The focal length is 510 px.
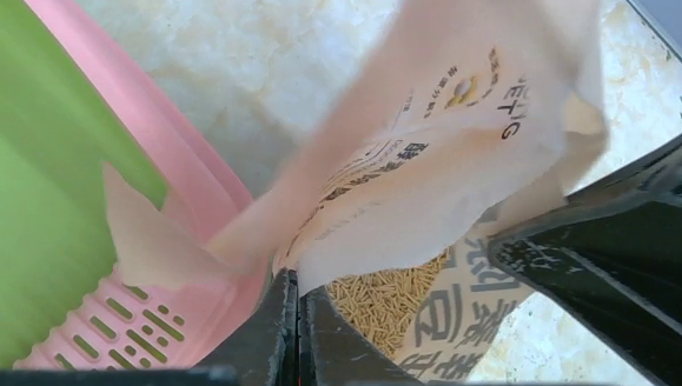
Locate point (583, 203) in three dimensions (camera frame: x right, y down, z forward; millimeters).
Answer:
(72, 3, 158)

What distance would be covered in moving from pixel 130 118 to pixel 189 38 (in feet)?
0.547

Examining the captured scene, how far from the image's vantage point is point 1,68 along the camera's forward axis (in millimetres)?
340

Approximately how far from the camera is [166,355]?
0.247 meters

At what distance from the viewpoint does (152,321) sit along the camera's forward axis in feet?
0.823

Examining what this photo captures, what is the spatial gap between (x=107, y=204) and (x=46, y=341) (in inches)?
4.51

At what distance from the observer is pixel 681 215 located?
0.129m

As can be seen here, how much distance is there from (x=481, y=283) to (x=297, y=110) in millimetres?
251

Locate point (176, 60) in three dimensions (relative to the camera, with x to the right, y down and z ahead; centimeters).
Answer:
(-12.7, -10.2, 38.6)

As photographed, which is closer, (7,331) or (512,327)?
(7,331)

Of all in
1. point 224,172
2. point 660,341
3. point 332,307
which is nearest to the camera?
point 332,307

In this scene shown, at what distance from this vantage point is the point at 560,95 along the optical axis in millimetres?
154

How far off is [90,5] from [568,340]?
18.54 inches

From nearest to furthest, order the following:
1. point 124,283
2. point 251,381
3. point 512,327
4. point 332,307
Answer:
point 251,381 → point 332,307 → point 124,283 → point 512,327

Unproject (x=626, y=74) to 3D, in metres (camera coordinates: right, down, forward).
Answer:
(0.284, -0.118, 0.537)

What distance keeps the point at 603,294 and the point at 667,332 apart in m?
0.020

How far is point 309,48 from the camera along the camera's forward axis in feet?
1.398

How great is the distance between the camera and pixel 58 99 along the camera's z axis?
34.8 cm

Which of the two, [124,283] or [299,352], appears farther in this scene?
[124,283]

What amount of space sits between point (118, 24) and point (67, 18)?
0.156 m

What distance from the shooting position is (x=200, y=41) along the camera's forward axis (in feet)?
1.301

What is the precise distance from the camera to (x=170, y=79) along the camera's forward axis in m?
0.381

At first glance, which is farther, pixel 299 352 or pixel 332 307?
pixel 332 307
